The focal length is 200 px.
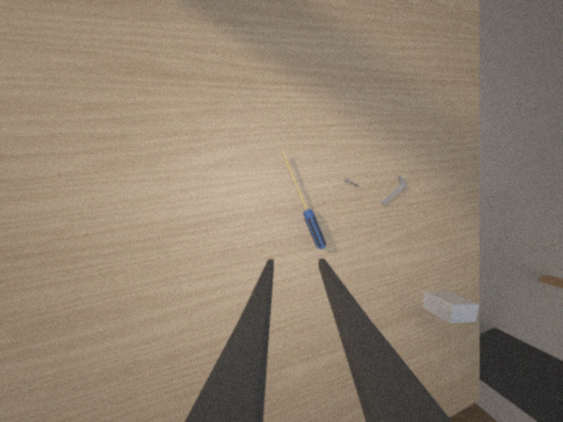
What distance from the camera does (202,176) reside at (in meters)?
0.240

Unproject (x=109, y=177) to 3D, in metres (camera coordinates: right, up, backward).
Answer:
(-0.185, 0.036, -0.215)

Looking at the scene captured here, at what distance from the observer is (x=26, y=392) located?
8.32 inches

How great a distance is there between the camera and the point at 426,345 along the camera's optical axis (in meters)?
0.370

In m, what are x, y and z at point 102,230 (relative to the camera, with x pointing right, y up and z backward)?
(-0.195, -0.022, -0.217)

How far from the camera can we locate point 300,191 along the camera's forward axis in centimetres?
27.6

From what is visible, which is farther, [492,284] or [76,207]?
[492,284]

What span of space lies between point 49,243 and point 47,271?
30mm

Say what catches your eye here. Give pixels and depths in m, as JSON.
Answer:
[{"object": "screwdriver", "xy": [309, 216], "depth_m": 0.268}, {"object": "block", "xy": [450, 306], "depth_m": 0.316}, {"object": "hex key", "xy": [396, 191], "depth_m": 0.314}]

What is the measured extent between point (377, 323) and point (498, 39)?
7.811 ft

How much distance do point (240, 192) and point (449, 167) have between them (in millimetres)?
360

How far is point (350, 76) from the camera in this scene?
282 millimetres

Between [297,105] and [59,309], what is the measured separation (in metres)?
0.360

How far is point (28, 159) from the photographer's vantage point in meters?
0.196

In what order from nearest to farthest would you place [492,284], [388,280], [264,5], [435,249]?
[264,5]
[388,280]
[435,249]
[492,284]

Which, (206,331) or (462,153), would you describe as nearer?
(206,331)

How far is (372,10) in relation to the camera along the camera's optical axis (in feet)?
0.927

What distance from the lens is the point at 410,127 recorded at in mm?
318
